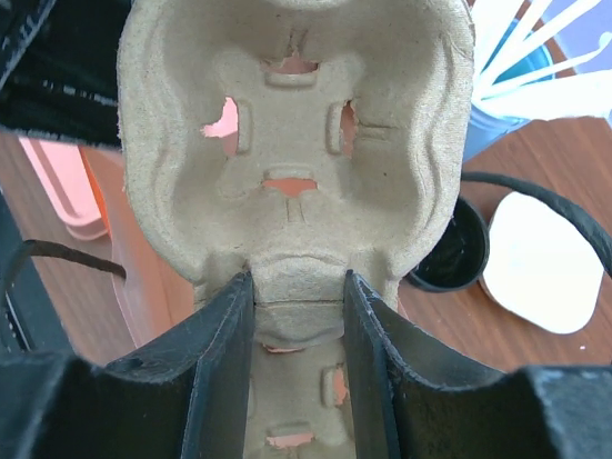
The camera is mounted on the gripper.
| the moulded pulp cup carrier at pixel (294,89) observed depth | 0.156 m |
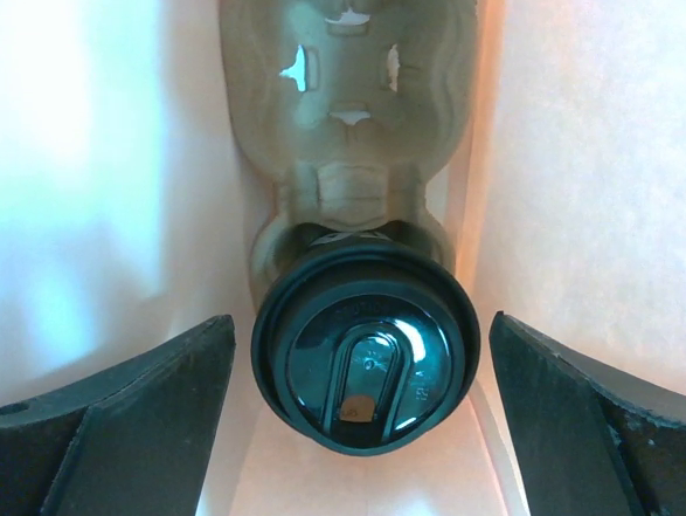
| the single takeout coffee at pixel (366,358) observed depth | 0.126 m |
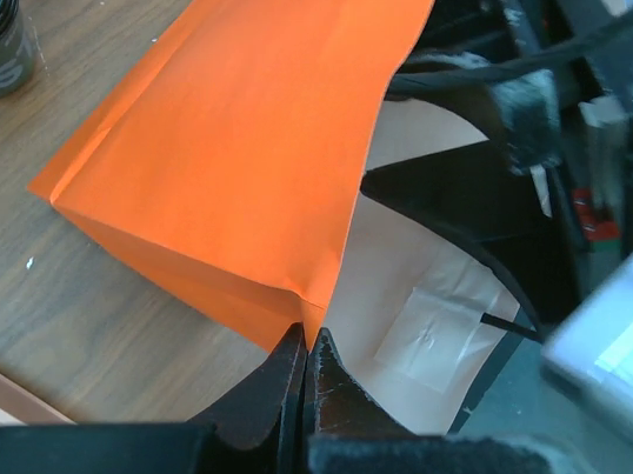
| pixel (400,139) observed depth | 0.440 m |
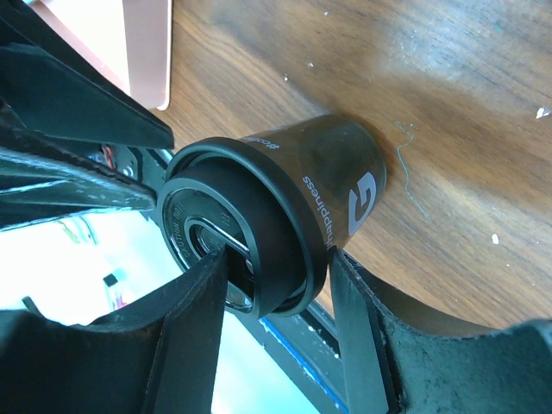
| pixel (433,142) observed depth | 0.171 m |
